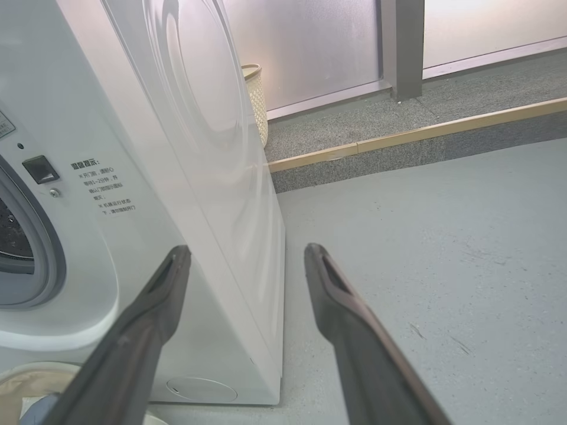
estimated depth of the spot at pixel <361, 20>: 1019 millimeters
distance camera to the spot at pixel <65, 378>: 381 millimeters
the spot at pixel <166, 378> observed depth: 413 millimeters
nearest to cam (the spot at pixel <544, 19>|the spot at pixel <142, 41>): the spot at pixel <142, 41>
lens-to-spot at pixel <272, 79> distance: 1116 millimeters
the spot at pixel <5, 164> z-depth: 213 millimeters
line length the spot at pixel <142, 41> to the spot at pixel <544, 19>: 1386 millimeters
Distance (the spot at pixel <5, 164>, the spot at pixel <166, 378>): 358 millimeters
